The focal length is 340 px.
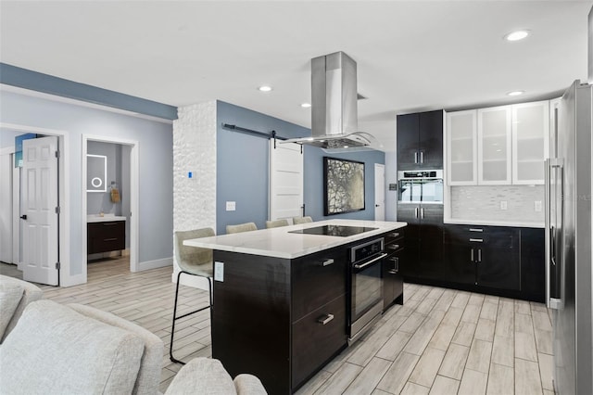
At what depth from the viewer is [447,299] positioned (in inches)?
164

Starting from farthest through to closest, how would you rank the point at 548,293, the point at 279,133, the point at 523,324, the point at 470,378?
the point at 279,133, the point at 523,324, the point at 470,378, the point at 548,293

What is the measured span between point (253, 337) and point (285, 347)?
249mm

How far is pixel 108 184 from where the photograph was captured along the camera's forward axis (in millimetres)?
6949

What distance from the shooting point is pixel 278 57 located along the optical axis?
306 cm

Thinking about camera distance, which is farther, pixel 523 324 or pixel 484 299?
pixel 484 299

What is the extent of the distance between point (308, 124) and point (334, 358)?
428 centimetres

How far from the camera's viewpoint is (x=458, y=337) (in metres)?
3.06

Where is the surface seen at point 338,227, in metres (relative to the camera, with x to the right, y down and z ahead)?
(0.43, 0.31, 3.46)

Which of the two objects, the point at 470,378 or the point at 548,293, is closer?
the point at 548,293

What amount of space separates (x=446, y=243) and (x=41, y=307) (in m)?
4.47

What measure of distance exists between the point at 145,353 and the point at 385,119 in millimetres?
5337

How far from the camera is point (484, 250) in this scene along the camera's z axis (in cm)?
434

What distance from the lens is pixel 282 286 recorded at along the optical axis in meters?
2.04

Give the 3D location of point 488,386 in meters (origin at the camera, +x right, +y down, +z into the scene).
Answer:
(1.28, 1.26, 2.28)

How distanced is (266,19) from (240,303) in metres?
1.93

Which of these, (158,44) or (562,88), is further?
(562,88)

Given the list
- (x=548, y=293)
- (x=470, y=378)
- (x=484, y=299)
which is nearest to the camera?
(x=548, y=293)

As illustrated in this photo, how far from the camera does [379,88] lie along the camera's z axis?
3975 mm

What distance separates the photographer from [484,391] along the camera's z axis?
221 cm

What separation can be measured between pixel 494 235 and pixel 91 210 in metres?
6.93

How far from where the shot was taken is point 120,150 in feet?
23.3

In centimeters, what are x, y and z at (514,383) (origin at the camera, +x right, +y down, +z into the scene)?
(147, 126, 231)
